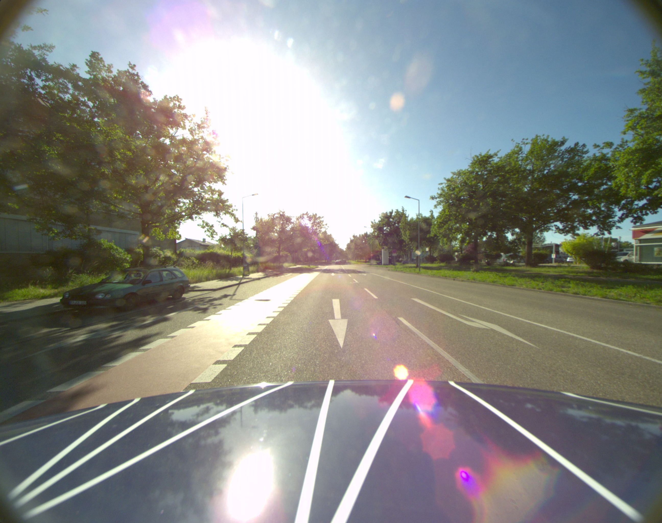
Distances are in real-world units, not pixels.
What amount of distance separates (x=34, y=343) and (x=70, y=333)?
70 cm

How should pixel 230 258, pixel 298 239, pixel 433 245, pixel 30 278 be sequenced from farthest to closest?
pixel 433 245, pixel 298 239, pixel 230 258, pixel 30 278

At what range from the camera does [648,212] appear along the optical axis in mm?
14047

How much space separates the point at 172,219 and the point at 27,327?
39.5ft

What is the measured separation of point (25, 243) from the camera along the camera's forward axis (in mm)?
15326

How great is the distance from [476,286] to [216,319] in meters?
14.6

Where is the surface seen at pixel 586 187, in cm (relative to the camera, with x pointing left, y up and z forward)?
(-2312, 696, 2115)

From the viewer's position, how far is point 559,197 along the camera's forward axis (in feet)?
71.7

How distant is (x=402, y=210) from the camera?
3988 cm

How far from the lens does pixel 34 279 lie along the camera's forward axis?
1301 centimetres

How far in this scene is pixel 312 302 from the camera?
9071mm

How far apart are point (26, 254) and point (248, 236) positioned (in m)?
16.4

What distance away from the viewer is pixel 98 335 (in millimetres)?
5784

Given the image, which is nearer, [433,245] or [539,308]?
[539,308]

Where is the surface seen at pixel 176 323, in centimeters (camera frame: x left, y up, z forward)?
(446, -169, 663)

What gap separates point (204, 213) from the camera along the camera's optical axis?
62.2ft

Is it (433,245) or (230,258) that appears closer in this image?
(230,258)

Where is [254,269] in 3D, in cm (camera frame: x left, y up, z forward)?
(948, -70, 2828)

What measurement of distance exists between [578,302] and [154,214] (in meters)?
21.7

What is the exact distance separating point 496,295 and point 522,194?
14.2 metres

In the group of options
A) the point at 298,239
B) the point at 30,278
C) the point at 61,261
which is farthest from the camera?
the point at 298,239

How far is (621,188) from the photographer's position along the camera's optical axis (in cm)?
992

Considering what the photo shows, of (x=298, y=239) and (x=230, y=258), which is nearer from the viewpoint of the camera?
(x=230, y=258)
